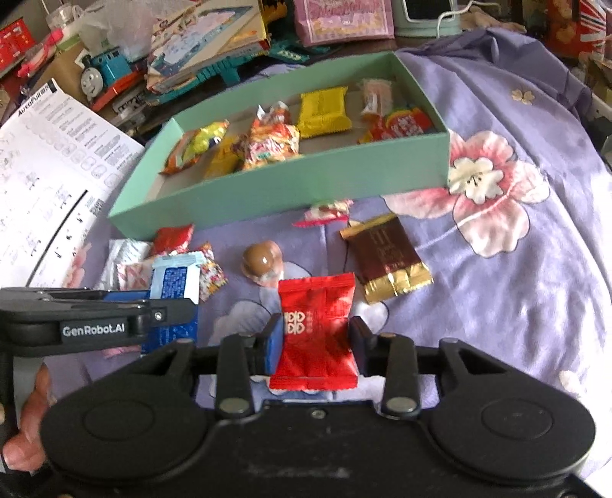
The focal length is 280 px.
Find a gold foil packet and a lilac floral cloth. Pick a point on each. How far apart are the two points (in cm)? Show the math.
Gold foil packet: pixel (392, 268), depth ≈ 19.3 cm
Lilac floral cloth: pixel (515, 244), depth ≈ 18.2 cm
Difference across the image ≈ 10.3 cm
Depth difference = 19.3 - 18.2 = 1.1 cm
Total distance = √(difference across the image² + depth difference²) = √(10.3² + 1.1²) = 10.4 cm
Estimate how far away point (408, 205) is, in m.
0.234
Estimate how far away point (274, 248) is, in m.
0.242
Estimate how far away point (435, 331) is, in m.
0.170
